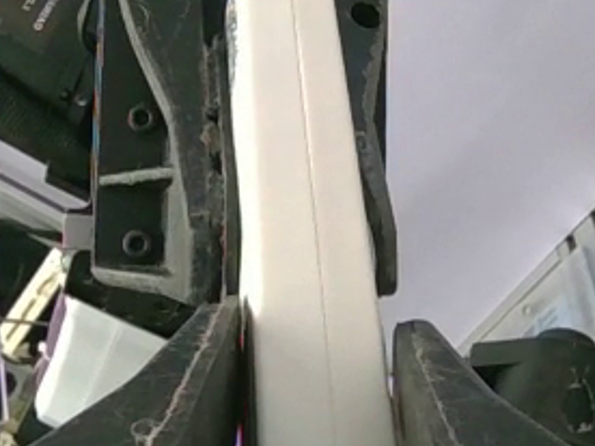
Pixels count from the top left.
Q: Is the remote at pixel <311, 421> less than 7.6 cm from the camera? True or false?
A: false
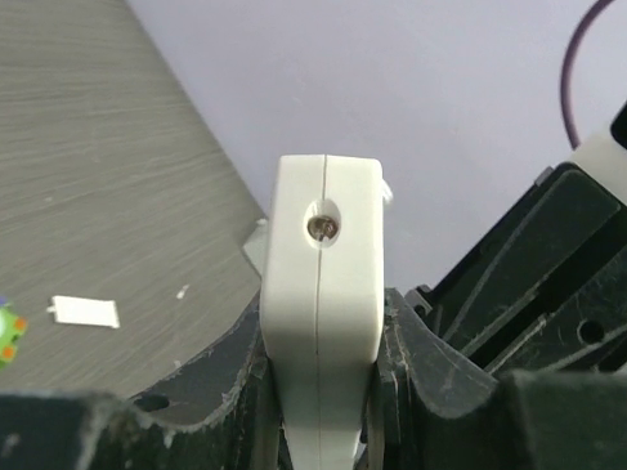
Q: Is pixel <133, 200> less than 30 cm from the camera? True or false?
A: false
